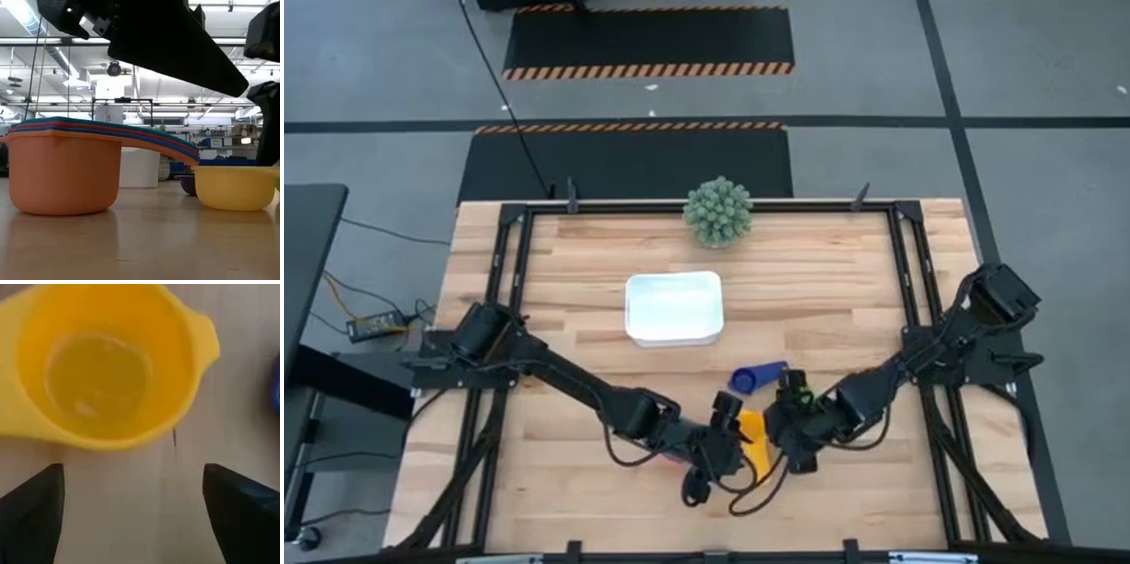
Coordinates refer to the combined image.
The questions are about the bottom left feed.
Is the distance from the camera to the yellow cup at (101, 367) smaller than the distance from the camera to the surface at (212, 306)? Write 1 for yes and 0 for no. 1
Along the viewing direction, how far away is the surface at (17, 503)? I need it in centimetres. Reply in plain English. From the lens, the surface at (17, 503) is about 7.2 centimetres away.
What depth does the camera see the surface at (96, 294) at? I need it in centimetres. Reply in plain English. From the lens, the surface at (96, 294) is about 12.1 centimetres away.
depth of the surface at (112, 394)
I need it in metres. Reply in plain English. From where the picture was taken, the surface at (112, 394) is about 0.139 metres away.
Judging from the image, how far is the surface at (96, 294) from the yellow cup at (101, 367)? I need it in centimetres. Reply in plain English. The distance of the surface at (96, 294) from the yellow cup at (101, 367) is about 3.0 centimetres.
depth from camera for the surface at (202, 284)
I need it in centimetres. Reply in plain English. The distance between the lens and the surface at (202, 284) is 16.5 centimetres.
